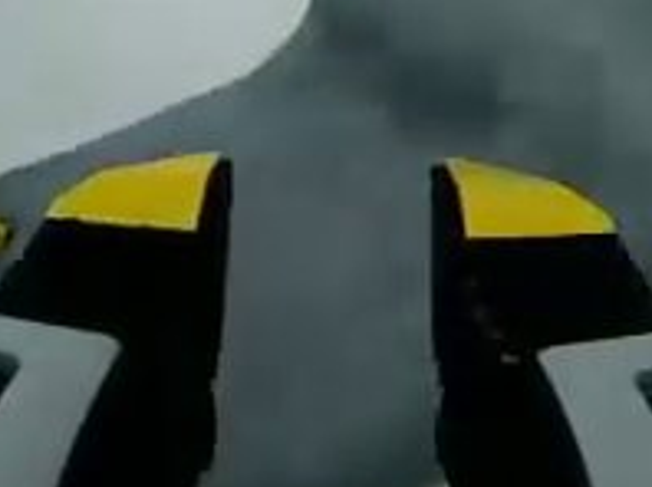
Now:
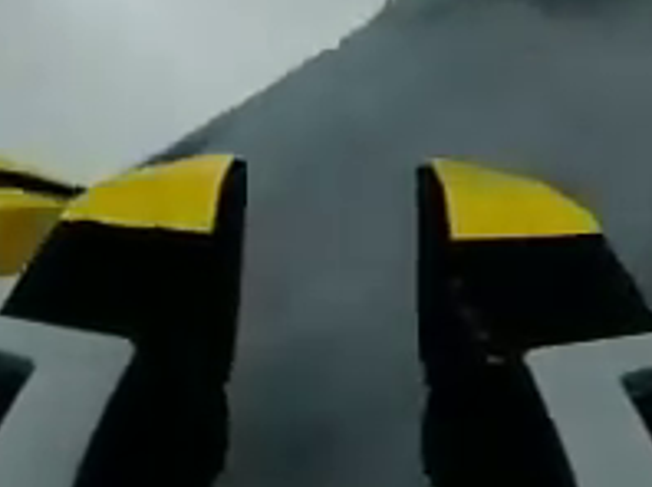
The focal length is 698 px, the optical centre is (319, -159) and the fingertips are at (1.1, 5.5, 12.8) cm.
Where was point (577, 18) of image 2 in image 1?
[425, 137]
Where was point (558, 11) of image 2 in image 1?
[412, 121]
